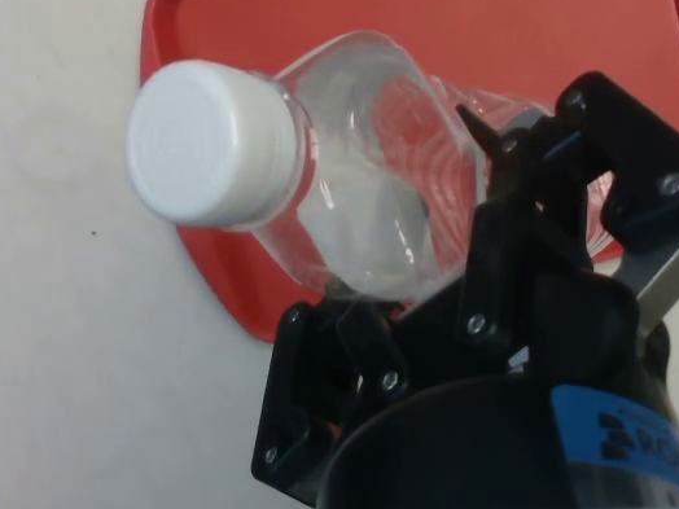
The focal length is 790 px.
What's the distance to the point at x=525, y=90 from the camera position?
Its depth is about 20.9in.
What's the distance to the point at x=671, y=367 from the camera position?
Its depth is about 21.4in.
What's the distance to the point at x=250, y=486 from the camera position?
Its depth is about 23.4in.
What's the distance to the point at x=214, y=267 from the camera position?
Its depth is about 21.6in.
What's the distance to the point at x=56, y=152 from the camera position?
Its depth is about 22.7in.
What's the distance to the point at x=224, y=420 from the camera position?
Its depth is about 23.2in.
